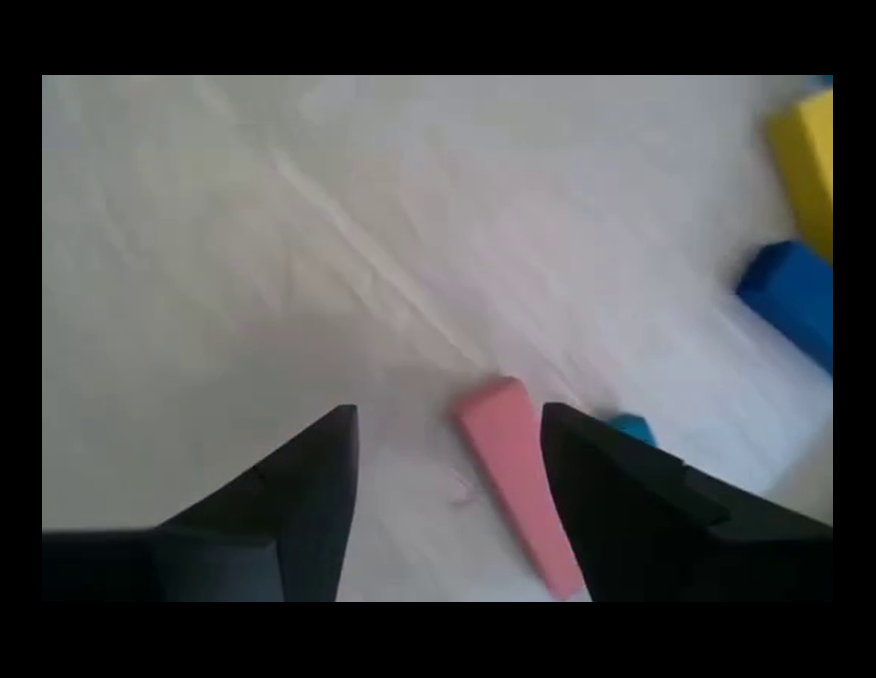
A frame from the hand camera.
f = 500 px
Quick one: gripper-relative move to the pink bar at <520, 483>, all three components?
Should be 0.030 m to the right, 0.045 m down and 0.045 m forward.

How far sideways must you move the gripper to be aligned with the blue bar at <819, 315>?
Approximately 0.149 m to the right.

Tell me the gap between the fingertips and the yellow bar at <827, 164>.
About 0.190 m from the yellow bar at <827, 164>.

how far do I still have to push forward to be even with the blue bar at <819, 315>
Roughly 0.084 m ahead of the tips.

